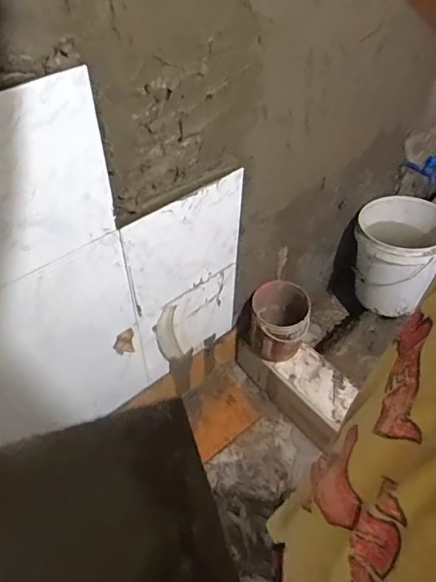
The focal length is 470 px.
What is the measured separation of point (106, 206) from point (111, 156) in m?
0.085

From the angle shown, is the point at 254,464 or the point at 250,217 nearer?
the point at 250,217

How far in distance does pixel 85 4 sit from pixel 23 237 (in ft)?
1.108

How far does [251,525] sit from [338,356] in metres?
0.563

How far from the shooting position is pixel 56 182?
0.708 metres

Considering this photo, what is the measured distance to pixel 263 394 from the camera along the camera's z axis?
160.2 centimetres

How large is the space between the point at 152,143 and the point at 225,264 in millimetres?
420

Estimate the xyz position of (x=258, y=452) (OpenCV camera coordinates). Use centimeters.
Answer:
(12.7, 50.5, 149.1)

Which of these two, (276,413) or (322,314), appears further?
(322,314)

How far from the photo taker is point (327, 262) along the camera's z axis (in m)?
1.622

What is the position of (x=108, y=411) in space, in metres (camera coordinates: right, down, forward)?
(-0.273, 0.300, 1.198)

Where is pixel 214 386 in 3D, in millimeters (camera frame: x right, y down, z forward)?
(-10, 314, 1575)

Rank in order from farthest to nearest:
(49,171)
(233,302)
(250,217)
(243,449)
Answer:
1. (243,449)
2. (233,302)
3. (250,217)
4. (49,171)

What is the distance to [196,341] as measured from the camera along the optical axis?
1320 millimetres

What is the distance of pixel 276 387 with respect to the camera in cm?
149.3

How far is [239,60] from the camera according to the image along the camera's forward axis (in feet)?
2.739

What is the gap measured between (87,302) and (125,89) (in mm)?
422

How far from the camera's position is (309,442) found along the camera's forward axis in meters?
1.506

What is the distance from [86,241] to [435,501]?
0.698 m

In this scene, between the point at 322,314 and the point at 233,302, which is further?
the point at 322,314

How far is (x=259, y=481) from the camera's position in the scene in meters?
1.444

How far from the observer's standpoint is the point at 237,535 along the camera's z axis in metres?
1.347

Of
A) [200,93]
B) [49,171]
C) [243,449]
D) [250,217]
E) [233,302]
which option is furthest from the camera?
[243,449]
